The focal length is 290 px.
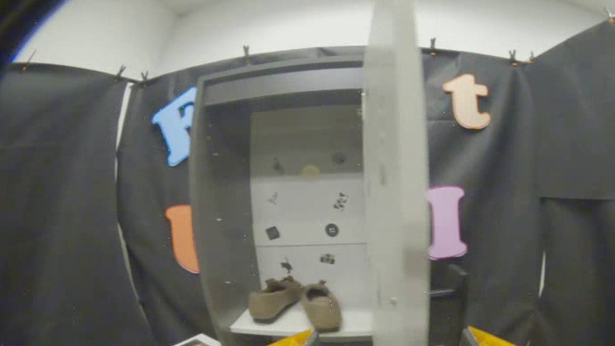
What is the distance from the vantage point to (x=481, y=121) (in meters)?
1.081

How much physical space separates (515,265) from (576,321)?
0.412 metres

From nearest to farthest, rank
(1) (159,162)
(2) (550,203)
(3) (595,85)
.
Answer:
1. (3) (595,85)
2. (2) (550,203)
3. (1) (159,162)

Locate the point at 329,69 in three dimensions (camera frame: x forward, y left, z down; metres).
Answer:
(0.566, -0.031, -0.244)

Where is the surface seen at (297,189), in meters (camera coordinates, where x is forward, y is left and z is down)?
(0.846, 0.029, 0.051)

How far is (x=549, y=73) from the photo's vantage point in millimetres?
899

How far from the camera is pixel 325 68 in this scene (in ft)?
1.882

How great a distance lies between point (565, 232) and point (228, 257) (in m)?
1.218

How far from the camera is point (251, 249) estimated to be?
80.3 centimetres

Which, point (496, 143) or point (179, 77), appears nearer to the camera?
point (496, 143)

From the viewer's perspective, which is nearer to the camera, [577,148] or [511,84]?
[577,148]

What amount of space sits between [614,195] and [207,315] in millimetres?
1598

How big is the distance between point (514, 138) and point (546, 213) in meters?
0.415

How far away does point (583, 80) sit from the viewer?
69.4 cm

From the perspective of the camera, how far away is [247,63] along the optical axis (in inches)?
48.35

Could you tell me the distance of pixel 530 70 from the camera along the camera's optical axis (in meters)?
1.036

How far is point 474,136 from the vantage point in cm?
108.1
